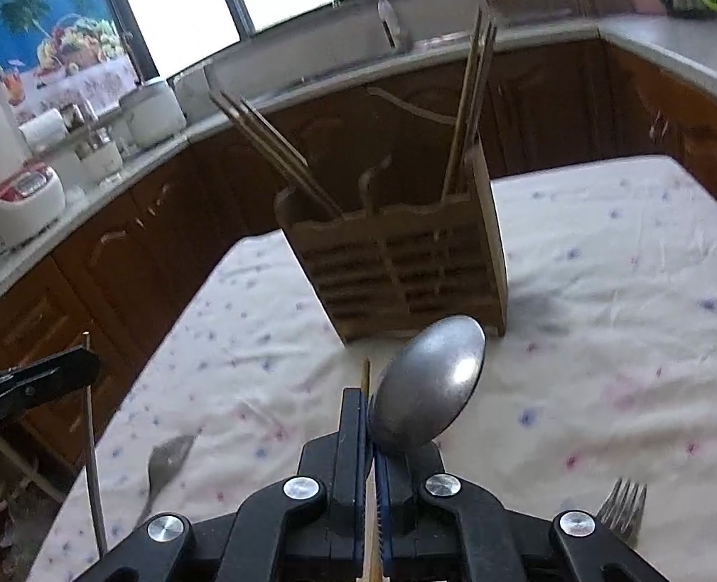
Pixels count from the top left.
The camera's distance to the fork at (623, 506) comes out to sixteen centimetres.
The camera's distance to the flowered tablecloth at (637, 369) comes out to twenty-two centimetres.
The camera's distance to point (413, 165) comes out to twenty-nine centimetres.
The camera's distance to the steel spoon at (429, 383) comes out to nine centimetres.
